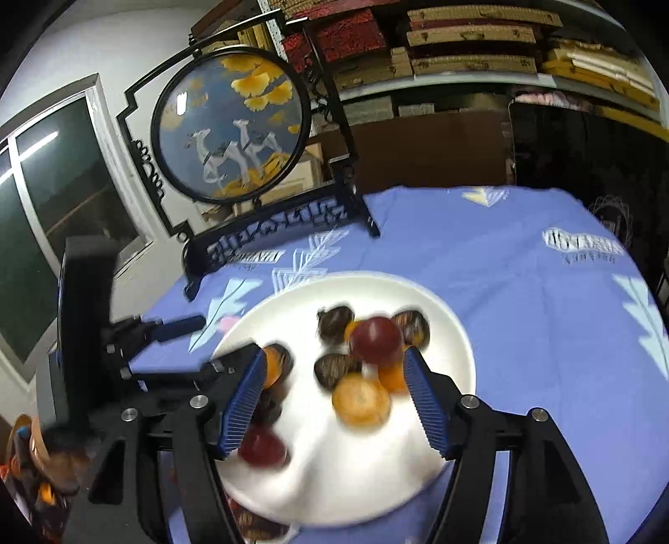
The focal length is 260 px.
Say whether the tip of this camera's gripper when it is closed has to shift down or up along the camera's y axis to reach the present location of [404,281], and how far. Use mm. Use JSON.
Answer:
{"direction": "up", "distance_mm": 40}

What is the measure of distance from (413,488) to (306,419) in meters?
0.114

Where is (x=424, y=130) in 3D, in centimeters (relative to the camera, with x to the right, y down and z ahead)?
(35.8, -62.6, 86.5)

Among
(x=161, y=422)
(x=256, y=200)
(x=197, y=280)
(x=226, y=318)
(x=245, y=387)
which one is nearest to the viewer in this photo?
(x=161, y=422)

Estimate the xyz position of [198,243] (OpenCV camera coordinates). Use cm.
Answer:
(-28.2, -8.5, 46.8)

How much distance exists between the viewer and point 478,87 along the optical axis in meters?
0.697

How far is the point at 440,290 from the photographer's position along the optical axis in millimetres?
283

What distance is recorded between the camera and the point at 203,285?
0.482m

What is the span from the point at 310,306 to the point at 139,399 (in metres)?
0.223

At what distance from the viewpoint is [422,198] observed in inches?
19.50

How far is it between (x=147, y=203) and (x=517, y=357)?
152.5 centimetres

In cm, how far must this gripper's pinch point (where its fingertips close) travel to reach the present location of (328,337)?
11.5

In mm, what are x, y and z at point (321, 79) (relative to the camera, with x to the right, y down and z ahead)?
(-25, -346, 332)

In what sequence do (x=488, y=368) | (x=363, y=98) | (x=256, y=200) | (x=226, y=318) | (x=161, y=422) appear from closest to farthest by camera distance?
(x=161, y=422)
(x=488, y=368)
(x=226, y=318)
(x=256, y=200)
(x=363, y=98)

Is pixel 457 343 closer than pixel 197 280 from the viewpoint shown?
Yes

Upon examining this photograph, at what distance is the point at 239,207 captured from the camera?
4.664 feet

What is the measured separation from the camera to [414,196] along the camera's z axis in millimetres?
514

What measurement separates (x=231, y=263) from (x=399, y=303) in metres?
0.380

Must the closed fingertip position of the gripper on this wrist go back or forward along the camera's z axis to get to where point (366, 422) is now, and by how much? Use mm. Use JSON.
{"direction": "forward", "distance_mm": 35}

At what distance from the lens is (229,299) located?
39.8 centimetres

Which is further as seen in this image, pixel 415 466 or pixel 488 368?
pixel 488 368

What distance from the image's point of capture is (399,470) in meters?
0.142

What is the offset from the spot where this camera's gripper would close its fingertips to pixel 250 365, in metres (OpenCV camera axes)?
(-0.036, -0.004, -0.032)

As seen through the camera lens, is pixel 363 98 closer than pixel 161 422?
No

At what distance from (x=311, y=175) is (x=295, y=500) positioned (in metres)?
1.224

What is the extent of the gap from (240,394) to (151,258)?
141.4 centimetres

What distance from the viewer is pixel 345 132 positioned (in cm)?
39.0
